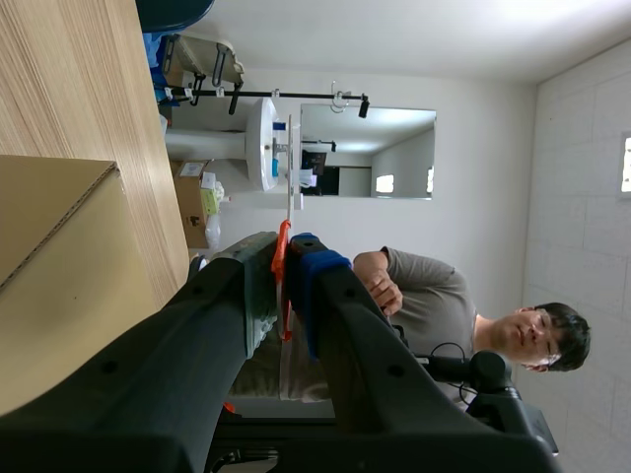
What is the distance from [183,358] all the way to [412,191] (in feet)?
8.49

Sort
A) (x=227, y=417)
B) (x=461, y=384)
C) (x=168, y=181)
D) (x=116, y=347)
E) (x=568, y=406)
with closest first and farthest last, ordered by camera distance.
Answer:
(x=116, y=347) < (x=168, y=181) < (x=227, y=417) < (x=461, y=384) < (x=568, y=406)

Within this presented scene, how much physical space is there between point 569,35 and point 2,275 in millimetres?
2226

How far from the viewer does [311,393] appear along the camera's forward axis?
100.5 centimetres

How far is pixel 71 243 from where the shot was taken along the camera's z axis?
0.13 meters

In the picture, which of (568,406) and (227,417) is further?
(568,406)

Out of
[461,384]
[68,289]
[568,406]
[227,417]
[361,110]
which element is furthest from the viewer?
[568,406]

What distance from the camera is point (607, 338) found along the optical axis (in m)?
1.84

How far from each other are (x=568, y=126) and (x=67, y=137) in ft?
7.90

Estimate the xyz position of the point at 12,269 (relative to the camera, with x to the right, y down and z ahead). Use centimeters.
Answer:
(-8.9, 1.0, 10.9)

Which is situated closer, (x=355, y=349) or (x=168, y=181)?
(x=355, y=349)

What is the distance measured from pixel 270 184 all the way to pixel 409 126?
3.138ft

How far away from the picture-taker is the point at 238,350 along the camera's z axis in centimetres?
9.8

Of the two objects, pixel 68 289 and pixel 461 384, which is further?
pixel 461 384

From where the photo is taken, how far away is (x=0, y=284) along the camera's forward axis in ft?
0.34

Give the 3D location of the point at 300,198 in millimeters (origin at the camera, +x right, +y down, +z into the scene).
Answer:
(-124, -209, 2276)

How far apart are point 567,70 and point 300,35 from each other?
1.47 m

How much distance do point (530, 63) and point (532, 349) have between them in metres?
1.72

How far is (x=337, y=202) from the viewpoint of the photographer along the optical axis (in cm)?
245.7

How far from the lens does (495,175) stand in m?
2.40

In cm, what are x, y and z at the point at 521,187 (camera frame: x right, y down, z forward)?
(125.7, -29.2, 240.9)

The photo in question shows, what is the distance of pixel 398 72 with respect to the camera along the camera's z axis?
228.0 centimetres

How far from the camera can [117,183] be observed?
157 mm
